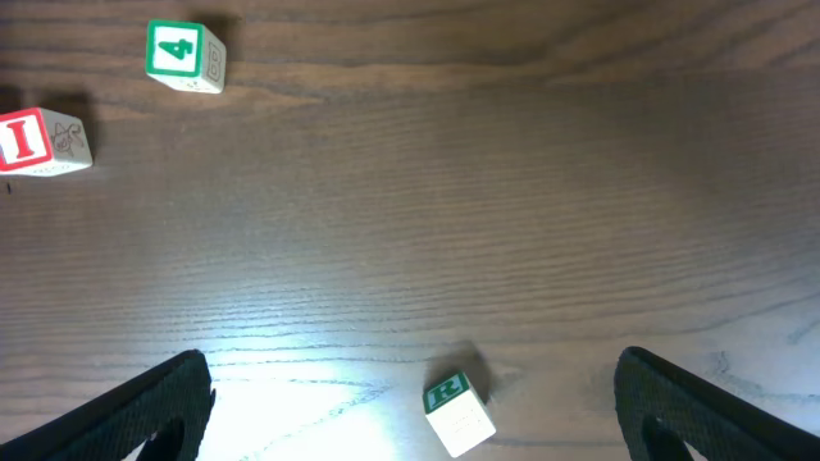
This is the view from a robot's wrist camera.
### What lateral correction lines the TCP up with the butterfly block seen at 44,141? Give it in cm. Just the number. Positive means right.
-19.4

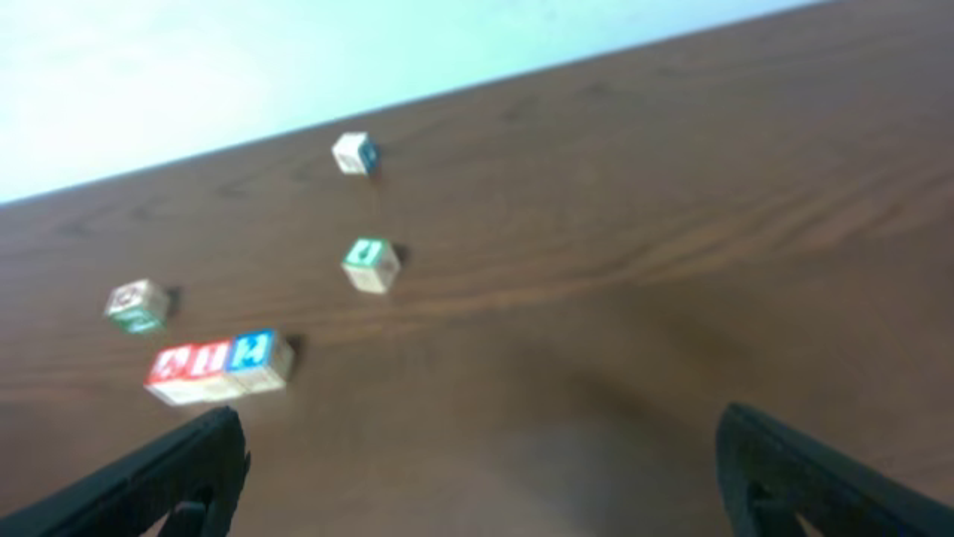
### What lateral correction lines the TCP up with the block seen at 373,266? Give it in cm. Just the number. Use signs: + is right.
-7.7

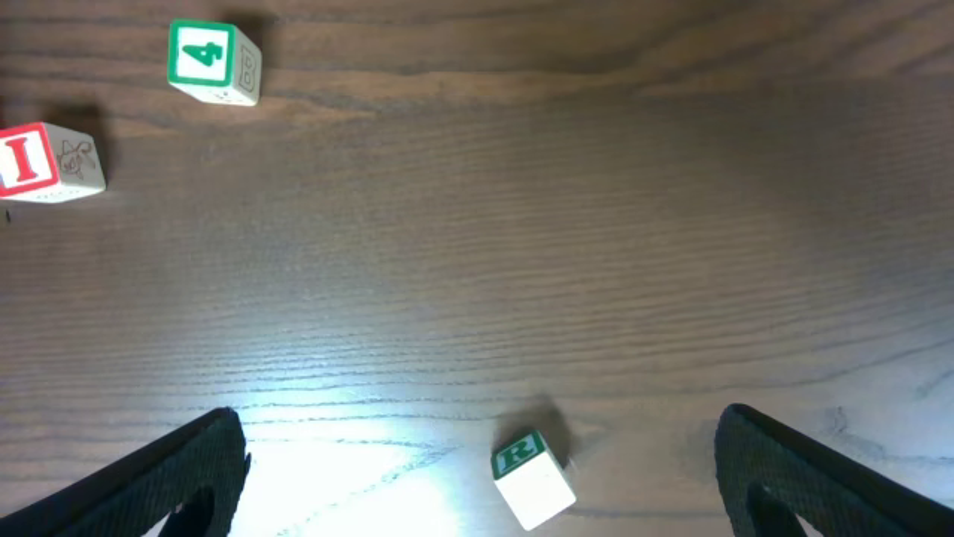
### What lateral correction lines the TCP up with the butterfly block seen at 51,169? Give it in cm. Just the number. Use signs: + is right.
-19.4

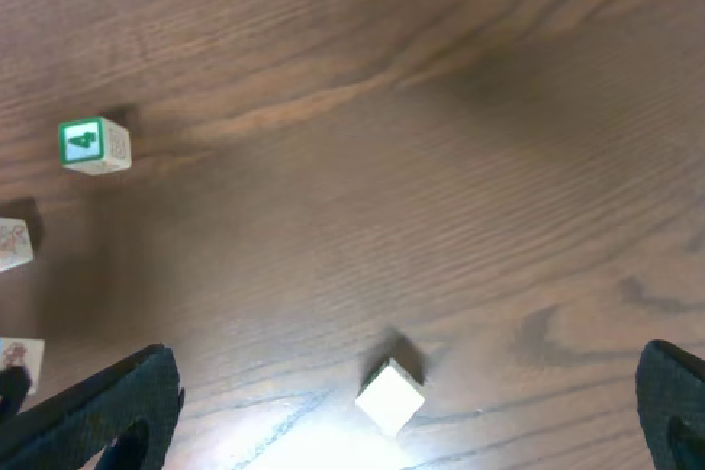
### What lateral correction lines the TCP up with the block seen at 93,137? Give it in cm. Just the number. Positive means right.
-20.3

